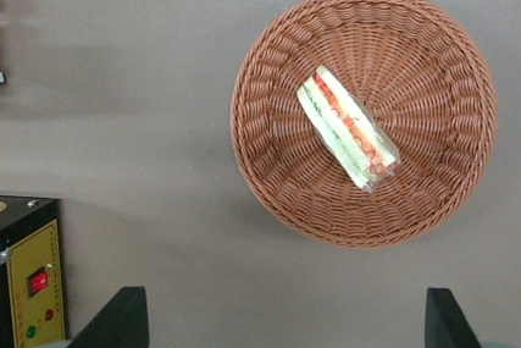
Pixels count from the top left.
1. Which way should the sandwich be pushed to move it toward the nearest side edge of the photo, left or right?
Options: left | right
right
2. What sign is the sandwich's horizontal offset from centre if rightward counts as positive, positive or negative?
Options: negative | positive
positive
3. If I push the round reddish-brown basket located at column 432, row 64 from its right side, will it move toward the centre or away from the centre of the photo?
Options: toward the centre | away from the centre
toward the centre
